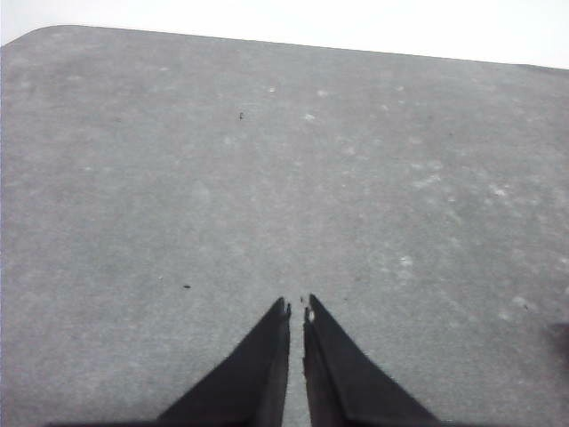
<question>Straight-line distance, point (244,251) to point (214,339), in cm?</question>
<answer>7.3 centimeters.</answer>
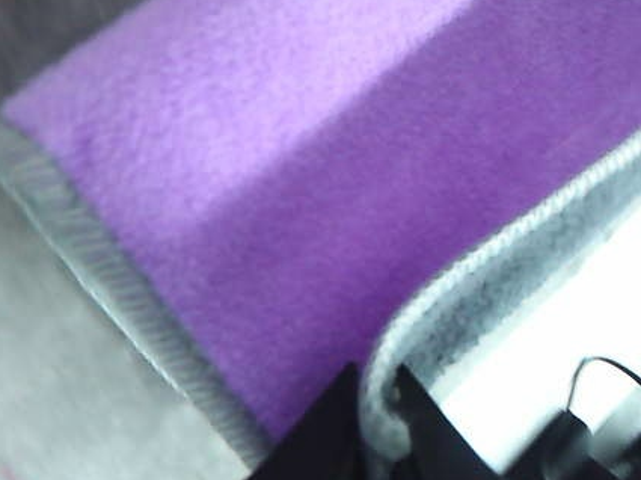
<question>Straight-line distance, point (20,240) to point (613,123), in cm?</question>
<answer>14.0 centimeters.</answer>
